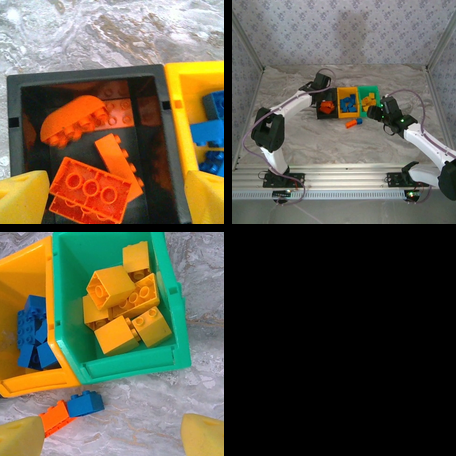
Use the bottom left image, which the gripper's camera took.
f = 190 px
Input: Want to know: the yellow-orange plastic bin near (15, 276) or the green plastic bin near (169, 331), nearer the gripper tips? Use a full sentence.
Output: Considering the yellow-orange plastic bin near (15, 276) and the green plastic bin near (169, 331), the one nearest the gripper tips turns out to be the green plastic bin.
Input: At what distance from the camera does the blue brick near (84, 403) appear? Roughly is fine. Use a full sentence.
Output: The blue brick near (84, 403) has a depth from the camera of 22 centimeters.
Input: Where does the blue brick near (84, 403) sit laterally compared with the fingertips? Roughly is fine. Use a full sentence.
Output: I need to move sideways to line up with the blue brick near (84, 403), and the move is 3 centimeters left.
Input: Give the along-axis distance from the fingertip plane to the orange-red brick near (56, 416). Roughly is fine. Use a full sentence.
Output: The approach-axis offset between the TCP and the orange-red brick near (56, 416) is 10 centimeters.
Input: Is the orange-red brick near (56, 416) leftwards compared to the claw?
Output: Yes.
